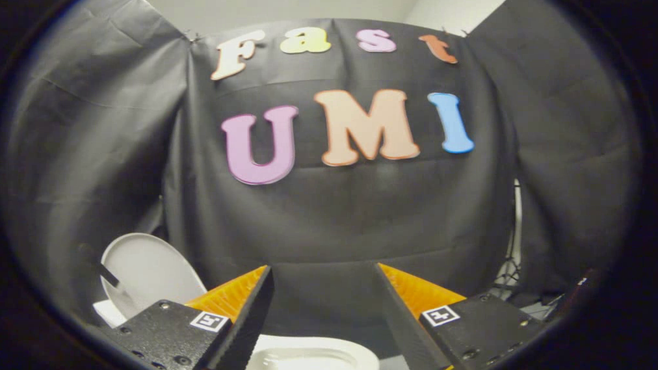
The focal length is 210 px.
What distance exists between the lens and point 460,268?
60.3 centimetres

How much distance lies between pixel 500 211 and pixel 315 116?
34.26 inches

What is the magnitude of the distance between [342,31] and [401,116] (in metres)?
0.578

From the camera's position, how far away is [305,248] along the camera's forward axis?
0.583 m

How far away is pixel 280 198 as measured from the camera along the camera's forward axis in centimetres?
60.5

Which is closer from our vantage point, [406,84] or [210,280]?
[210,280]

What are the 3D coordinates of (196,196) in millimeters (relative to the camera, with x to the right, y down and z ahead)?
(-465, 52, 628)

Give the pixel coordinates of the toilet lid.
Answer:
[147,269]

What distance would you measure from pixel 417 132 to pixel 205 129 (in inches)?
30.30

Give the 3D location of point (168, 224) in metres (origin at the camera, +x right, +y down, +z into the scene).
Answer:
(-0.580, 0.177, 0.578)

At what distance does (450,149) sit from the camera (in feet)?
2.192

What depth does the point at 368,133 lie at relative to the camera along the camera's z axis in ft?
2.132

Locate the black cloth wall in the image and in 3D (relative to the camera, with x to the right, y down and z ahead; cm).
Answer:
(359, 220), at (8.9, 12.2, 60.7)

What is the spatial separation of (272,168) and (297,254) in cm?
30.8

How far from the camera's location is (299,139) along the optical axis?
2.090 ft

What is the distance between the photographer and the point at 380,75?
2.280ft

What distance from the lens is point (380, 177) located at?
63.2cm
